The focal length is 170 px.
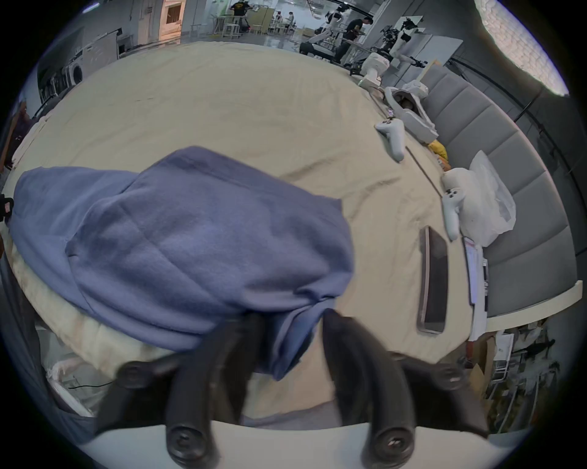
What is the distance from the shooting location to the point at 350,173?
0.218 m

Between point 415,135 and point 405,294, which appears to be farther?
point 415,135

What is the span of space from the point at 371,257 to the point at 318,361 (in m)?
0.118

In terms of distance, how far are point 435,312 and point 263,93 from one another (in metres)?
0.452

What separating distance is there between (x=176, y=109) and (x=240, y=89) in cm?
12.2

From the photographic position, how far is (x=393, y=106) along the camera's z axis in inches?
15.57

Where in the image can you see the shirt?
(190, 247)

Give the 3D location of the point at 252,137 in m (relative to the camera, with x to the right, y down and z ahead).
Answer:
(-0.050, -0.120, 0.189)

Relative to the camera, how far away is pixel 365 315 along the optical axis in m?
0.151

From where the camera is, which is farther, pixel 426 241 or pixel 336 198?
pixel 426 241

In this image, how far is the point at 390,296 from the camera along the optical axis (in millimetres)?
168

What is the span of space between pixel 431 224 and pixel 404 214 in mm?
83

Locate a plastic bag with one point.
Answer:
(490, 204)

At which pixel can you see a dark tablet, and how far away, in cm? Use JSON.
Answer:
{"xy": [433, 278], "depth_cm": 19.6}

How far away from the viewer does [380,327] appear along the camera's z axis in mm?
151

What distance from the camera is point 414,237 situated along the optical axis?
21.8 cm

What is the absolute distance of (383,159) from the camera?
26.7cm

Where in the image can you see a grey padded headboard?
[496,165]

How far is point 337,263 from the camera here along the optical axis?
0.142m

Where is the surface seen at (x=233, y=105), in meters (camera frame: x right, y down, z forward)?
(-0.091, -0.196, 0.206)

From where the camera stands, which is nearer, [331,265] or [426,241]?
[331,265]
